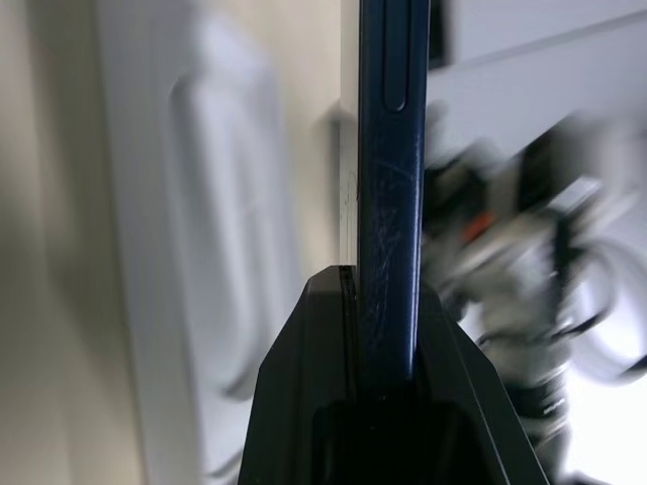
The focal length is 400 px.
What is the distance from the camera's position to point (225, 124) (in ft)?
0.645

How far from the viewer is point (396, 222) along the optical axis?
0.060m

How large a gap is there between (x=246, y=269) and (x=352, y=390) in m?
0.143

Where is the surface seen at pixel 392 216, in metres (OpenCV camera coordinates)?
(0.011, -0.004, 0.060)

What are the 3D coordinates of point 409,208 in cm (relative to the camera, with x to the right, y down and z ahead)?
(1.3, -0.5, 6.0)

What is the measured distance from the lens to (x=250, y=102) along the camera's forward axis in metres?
0.222

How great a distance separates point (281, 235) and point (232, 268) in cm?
5.8

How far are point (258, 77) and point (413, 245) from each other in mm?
208

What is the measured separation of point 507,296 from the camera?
0.267m

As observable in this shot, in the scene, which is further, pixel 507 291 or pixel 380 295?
pixel 507 291

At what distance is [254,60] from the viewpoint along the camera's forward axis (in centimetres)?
23.3

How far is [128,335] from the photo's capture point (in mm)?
122

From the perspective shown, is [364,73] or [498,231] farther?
[498,231]

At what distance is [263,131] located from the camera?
23.1 centimetres

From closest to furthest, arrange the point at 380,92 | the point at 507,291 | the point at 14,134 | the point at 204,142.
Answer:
the point at 380,92, the point at 14,134, the point at 204,142, the point at 507,291

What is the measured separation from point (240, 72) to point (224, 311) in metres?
0.131

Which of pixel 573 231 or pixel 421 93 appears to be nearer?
pixel 421 93

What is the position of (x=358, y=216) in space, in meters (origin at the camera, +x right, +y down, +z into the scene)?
(0.006, -0.004, 0.061)

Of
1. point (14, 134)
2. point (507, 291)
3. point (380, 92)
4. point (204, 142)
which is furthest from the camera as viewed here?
point (507, 291)

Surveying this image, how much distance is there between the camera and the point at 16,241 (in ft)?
0.314

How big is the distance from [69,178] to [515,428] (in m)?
0.122

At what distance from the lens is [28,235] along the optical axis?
3.88 inches
